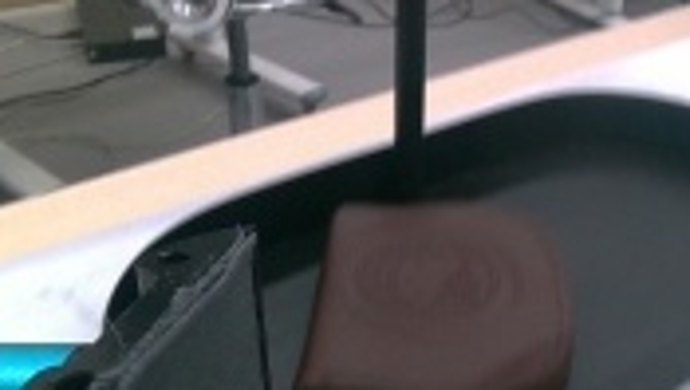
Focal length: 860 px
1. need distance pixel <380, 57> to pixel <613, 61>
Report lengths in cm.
approx. 165.4 centimeters
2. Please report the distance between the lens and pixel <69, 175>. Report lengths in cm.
approx. 167.4 centimeters
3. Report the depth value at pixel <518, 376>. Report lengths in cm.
approx. 26.4 centimeters
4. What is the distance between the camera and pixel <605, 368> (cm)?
approx. 28.6 centimeters
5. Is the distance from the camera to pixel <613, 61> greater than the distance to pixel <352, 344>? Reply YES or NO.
YES
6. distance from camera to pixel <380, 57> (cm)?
approx. 216.4 centimeters
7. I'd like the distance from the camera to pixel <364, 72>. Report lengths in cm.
approx. 208.7 centimeters
